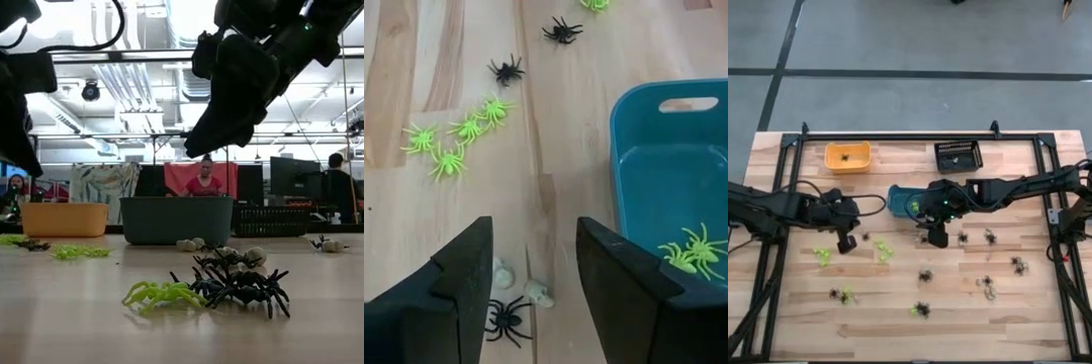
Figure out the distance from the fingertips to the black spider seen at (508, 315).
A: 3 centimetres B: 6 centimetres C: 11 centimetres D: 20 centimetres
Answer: C
